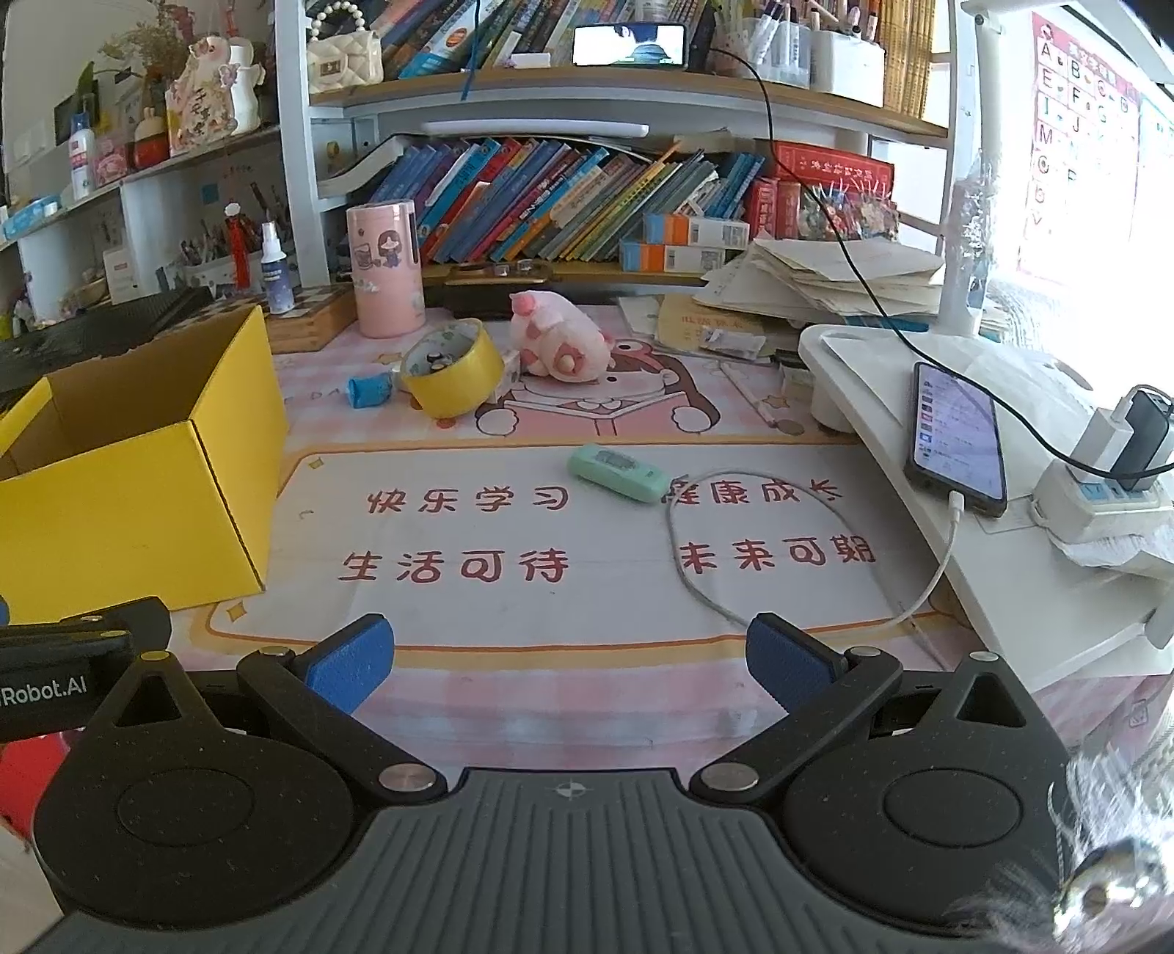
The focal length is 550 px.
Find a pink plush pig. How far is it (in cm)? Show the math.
Location: (560, 343)
Edge pixels: (511, 337), (604, 335)
Size in pixels = √((604 - 511)² + (337 - 335)²) = 93 px
True size ≈ 8.6 cm
Distance from the camera = focal length · true size / size in pixels = 550 · 8.6 / 93 = 50.9 cm
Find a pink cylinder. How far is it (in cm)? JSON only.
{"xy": [385, 249], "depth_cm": 55.6}
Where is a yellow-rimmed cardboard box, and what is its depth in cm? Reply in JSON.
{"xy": [140, 461], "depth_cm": 21.2}
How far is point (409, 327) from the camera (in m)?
0.62
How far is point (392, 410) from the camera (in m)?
0.46
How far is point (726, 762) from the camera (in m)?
0.06
